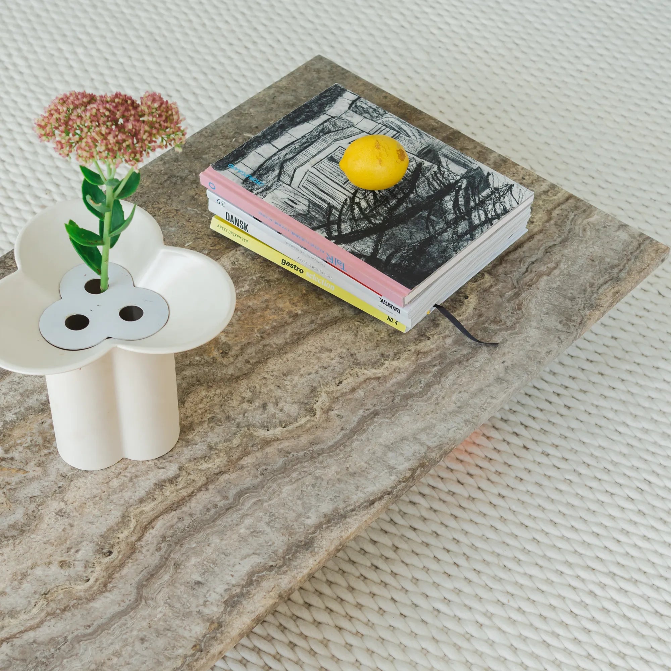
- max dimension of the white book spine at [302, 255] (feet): 0.9
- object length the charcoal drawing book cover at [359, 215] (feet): 1.1
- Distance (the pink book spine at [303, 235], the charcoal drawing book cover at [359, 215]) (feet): 0.2
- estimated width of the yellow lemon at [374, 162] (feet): 0.2
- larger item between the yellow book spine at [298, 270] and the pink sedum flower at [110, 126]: yellow book spine
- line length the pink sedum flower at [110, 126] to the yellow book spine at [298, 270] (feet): 1.3
